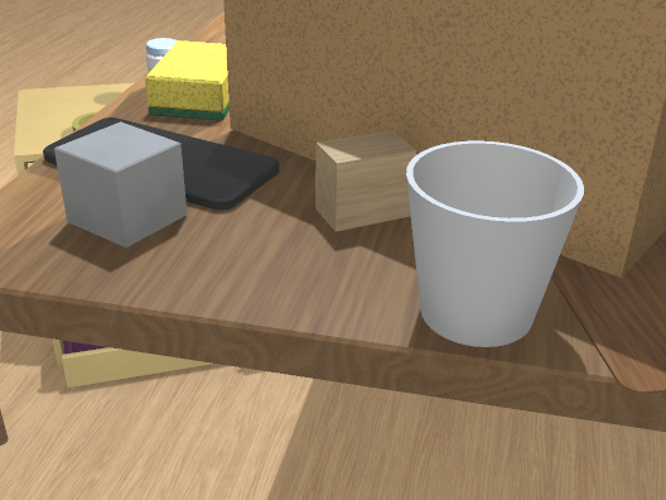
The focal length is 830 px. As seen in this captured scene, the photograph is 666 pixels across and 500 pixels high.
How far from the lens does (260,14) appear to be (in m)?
0.545

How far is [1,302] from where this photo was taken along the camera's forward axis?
0.438 m

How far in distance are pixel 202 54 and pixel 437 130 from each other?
9.62 inches

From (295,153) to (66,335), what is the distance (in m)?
0.207

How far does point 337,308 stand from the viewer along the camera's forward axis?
42.3 centimetres

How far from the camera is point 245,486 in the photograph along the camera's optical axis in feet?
4.652

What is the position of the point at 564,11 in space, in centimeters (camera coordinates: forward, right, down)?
(41.0, 11.6, -11.9)

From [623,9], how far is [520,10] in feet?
0.183

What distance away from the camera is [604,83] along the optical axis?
0.411 metres

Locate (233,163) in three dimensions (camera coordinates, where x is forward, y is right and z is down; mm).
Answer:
(545, -63, -55)

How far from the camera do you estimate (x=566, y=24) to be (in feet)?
1.352

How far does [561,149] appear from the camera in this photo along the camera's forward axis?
1.448 ft

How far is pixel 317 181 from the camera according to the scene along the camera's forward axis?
50.0 cm

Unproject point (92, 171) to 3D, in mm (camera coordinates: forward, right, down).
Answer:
(456, -127, -42)

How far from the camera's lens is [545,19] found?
1.373 ft

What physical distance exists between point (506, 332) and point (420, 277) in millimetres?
49
